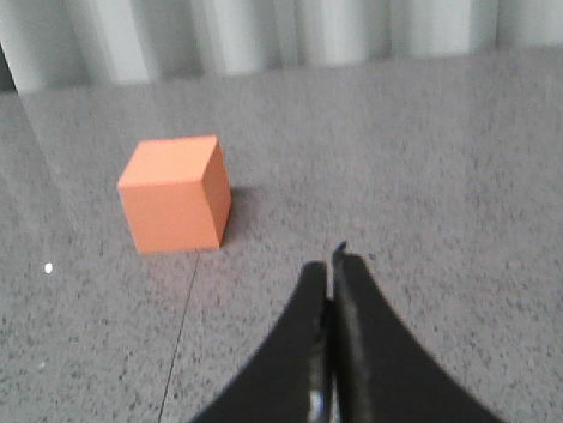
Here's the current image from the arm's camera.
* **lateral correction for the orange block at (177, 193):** Left by 10.6 cm
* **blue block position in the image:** Not in the image
